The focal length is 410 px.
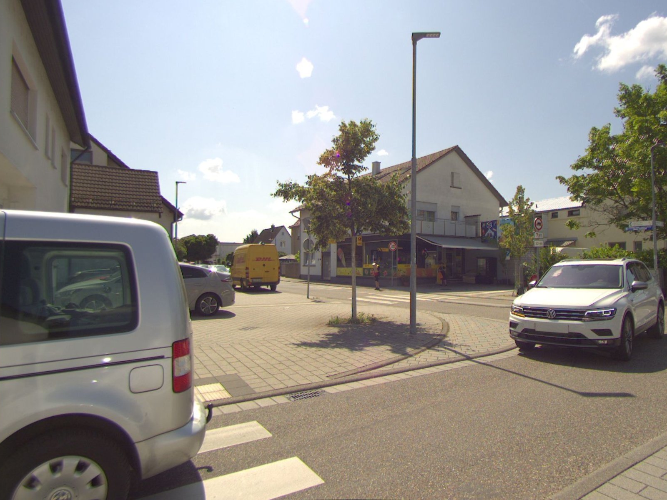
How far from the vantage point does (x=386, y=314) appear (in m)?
11.2

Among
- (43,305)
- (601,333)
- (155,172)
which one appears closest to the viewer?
(43,305)

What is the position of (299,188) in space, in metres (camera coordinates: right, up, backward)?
(-0.77, 1.38, -9.68)

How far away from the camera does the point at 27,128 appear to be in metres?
11.4

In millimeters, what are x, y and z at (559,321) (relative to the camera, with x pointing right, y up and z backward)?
(3708, -1118, -6501)

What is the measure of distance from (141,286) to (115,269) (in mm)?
210

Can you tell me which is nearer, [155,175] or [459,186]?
[155,175]

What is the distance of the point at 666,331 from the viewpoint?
860cm

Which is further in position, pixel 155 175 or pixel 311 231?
pixel 155 175

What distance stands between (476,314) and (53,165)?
1552 centimetres

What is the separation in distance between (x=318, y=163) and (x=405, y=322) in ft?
14.0

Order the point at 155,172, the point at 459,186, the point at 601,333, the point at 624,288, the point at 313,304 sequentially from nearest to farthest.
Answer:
1. the point at 601,333
2. the point at 624,288
3. the point at 313,304
4. the point at 155,172
5. the point at 459,186

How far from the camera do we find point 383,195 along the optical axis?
10421mm

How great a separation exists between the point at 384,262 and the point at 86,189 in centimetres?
1965

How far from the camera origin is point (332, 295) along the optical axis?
62.5 ft

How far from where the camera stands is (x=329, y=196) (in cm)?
1007

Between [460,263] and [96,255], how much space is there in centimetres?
3195

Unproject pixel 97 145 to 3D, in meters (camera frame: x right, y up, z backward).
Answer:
(-15.14, 6.47, -27.60)

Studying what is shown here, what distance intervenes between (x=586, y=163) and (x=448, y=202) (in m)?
11.3

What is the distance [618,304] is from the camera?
6.31 meters

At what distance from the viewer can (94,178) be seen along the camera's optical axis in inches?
842

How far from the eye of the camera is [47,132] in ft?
46.0

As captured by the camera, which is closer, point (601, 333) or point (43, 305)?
point (43, 305)
